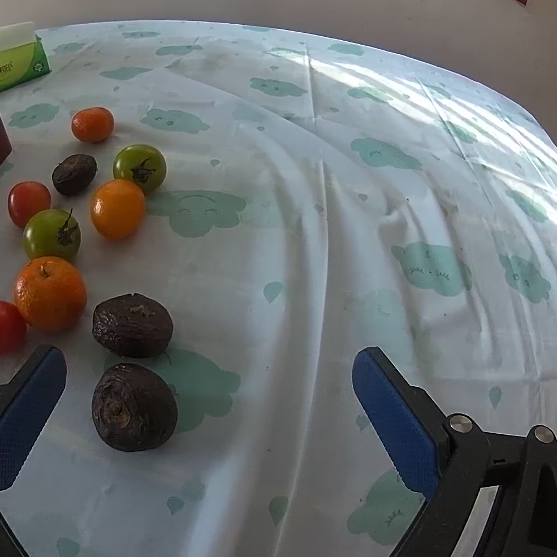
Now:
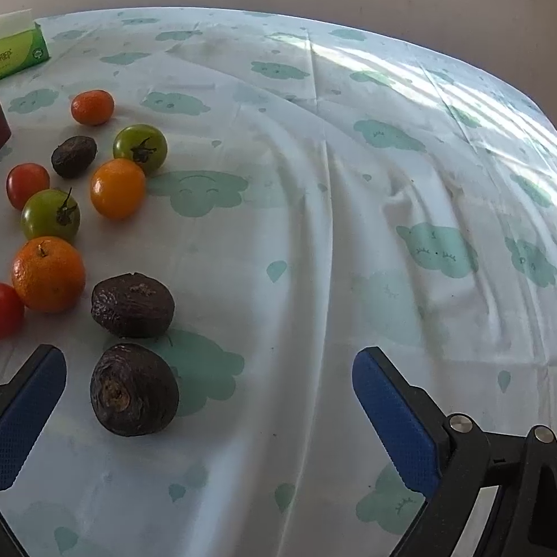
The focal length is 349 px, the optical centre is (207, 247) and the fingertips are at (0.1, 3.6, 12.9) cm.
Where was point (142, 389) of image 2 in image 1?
[142, 407]
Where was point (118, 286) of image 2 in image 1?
[119, 307]
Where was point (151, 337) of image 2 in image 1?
[150, 357]
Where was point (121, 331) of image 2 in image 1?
[121, 350]
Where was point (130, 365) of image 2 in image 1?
[131, 385]
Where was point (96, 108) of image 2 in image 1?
[96, 126]
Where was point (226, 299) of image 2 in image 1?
[223, 320]
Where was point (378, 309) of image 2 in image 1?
[370, 328]
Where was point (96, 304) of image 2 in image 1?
[98, 325]
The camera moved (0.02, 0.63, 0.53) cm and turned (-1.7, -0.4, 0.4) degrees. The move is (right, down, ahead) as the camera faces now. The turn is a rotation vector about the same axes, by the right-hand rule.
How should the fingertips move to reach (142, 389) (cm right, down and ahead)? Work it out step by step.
Match in image 1: (142, 407)
Lens distortion: too large to triangulate
Depth ≈ 12.7 cm
Right of the camera ≈ -2.6 cm
Down from the camera ≈ 5.6 cm
From the fingertips = (right, down, depth) - fingertips = (-2.6, 5.6, 12.7) - (0.1, 3.6, 12.9) = (-2.7, 2.0, -0.2) cm
If I closed now, would that point be between the fingertips? maybe
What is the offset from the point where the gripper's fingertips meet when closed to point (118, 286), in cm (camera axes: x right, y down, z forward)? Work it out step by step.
Match in image 1: (119, 307)
Lens distortion: too large to triangulate
Depth ≈ 15.8 cm
Right of the camera ≈ -4.2 cm
Down from the camera ≈ 1.8 cm
From the fingertips = (right, down, depth) - fingertips = (-4.2, 1.8, 15.8) - (0.1, 3.6, 12.9) = (-4.3, -1.8, 2.9) cm
If I closed now, would that point be between the fingertips? no
